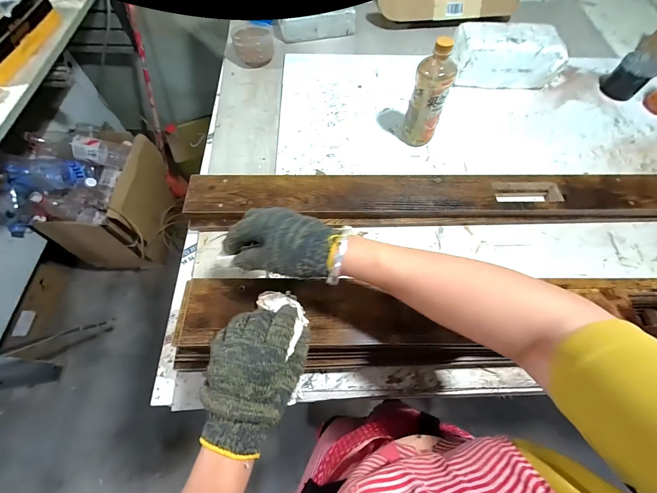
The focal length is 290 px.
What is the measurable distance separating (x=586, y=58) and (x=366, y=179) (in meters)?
0.861

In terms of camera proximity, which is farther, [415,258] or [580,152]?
[580,152]

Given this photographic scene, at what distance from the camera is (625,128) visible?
0.731m

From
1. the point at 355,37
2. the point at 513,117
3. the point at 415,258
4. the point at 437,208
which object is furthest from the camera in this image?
the point at 355,37

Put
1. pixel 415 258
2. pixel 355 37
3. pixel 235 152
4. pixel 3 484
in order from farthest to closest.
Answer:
pixel 3 484, pixel 355 37, pixel 235 152, pixel 415 258

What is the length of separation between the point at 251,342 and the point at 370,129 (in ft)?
1.876

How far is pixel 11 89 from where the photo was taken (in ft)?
2.467

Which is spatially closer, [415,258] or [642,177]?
[415,258]

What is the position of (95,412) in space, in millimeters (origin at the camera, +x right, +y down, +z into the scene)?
(-990, 706, 1245)

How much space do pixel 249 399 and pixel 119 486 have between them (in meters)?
1.350

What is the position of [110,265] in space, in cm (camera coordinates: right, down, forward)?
(-103.5, 9.0, 139.1)

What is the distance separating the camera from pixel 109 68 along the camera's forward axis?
1390 millimetres

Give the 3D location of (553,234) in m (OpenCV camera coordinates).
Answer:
(0.426, -0.023, 0.555)

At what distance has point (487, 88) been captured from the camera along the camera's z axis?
0.774 meters

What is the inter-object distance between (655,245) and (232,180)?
816 mm

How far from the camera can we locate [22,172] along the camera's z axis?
91.6 centimetres

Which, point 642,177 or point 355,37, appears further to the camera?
point 355,37

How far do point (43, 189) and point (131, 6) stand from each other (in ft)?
2.524

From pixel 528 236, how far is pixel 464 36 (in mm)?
513

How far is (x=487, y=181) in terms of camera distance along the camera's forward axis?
0.578 m

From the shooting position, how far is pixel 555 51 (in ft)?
2.272

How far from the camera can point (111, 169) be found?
1161 mm

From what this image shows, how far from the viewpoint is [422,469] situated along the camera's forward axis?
0.244 meters
